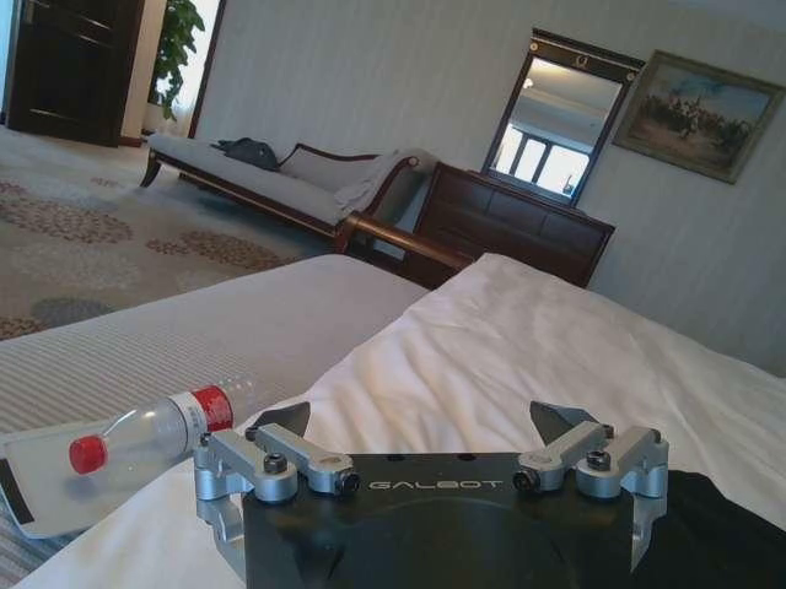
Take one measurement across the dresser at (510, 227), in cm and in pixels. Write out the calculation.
Physical span ~ 110.4 cm
Opposite edges: (426, 197), (598, 260)
Apparent span = sqrt((598 - 426)**2 + (260 - 197)**2) = 183 px
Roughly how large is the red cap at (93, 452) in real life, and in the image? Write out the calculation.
Physical span ~ 3.4 cm
Opposite edges: (70, 460), (106, 448)
Apparent span = sqrt((106 - 70)**2 + (460 - 448)**2) = 38 px
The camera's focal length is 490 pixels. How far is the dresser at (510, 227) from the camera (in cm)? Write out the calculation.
Depth = focal length * physical span / apparent span = 490 * 110.4 / 183 = 295.6 cm
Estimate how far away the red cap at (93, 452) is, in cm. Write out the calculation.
Depth = focal length * physical span / apparent span = 490 * 3.4 / 38 = 43.8 cm
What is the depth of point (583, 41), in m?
3.044
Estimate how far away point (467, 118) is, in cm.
331.3
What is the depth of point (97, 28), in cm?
366.0
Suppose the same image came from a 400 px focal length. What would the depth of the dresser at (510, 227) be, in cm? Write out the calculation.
Depth = focal length * physical span / apparent span = 400 * 110.4 / 183 = 241.3 cm
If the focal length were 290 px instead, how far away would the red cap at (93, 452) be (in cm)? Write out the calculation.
Depth = focal length * physical span / apparent span = 290 * 3.4 / 38 = 25.9 cm
